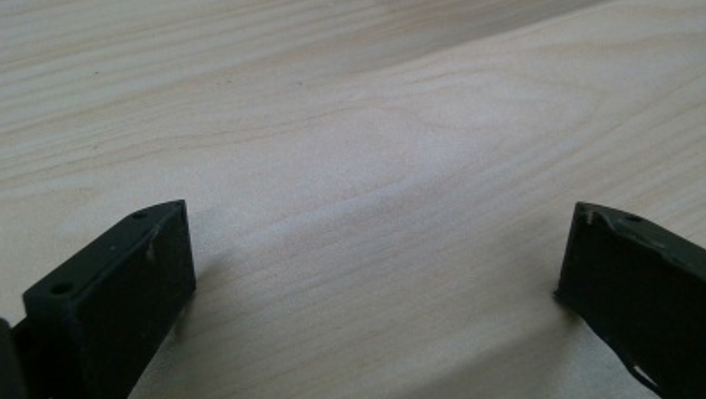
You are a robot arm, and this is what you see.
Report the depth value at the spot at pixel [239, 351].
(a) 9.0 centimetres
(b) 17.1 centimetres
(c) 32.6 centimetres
(a) 9.0 centimetres

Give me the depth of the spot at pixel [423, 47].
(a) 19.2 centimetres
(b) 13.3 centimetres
(b) 13.3 centimetres

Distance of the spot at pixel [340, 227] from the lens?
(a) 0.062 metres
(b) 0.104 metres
(b) 0.104 metres

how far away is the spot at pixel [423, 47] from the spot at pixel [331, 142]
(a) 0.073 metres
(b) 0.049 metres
(b) 0.049 metres

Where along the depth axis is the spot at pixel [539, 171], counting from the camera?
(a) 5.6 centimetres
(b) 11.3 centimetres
(b) 11.3 centimetres

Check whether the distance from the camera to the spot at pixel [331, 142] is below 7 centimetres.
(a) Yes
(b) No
(b) No

